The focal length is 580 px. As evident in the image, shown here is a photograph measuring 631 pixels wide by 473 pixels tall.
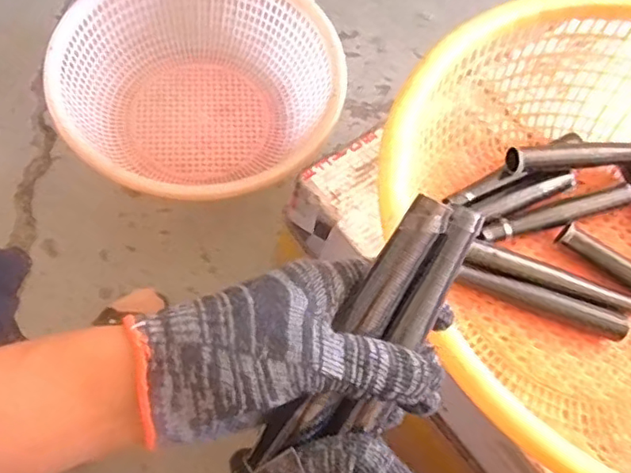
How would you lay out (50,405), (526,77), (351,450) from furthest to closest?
(526,77) > (351,450) > (50,405)

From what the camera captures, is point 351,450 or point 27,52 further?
point 27,52

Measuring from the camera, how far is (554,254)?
54.4 cm

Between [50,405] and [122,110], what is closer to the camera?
[50,405]

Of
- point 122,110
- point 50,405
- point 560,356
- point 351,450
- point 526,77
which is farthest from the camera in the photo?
point 122,110

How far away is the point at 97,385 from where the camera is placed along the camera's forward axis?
222mm

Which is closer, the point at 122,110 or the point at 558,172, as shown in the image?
the point at 558,172

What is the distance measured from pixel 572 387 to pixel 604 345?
5.2 cm

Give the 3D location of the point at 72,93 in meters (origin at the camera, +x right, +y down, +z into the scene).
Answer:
(-0.345, -0.201, 0.783)

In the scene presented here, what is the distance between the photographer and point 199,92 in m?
0.923

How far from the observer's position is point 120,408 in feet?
0.741

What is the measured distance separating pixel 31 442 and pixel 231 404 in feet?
0.269

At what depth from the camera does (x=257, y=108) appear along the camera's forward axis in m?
0.925

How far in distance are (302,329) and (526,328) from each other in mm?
332

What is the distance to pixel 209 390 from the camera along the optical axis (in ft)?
0.732

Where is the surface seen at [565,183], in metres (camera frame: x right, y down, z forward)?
(0.222, -0.046, 0.561)

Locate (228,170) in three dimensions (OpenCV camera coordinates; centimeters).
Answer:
(-13.6, -9.9, 87.2)

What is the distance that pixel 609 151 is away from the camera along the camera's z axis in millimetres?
559

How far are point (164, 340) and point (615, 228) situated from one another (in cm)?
48.6

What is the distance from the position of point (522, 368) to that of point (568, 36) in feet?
0.947

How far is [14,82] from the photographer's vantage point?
2.830 feet

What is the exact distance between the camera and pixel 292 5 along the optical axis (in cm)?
88.1

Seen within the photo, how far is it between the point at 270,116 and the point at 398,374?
727 millimetres
